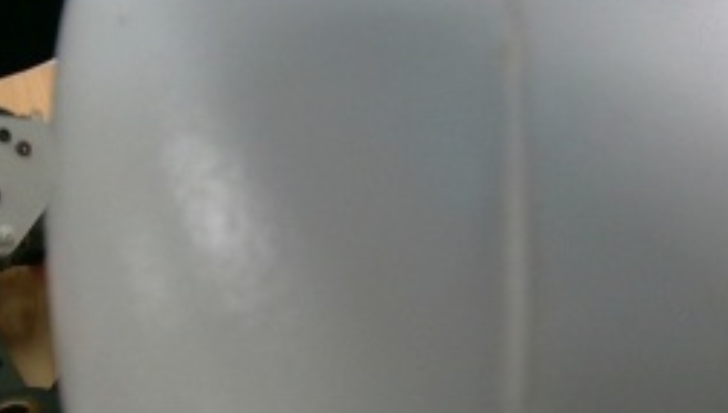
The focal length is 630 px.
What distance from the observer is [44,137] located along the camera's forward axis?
0.203 meters

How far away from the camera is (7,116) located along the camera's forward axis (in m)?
0.196

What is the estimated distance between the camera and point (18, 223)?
0.612ft

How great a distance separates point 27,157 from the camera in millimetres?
196

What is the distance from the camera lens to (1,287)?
307 mm

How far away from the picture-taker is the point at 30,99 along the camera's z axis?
408mm
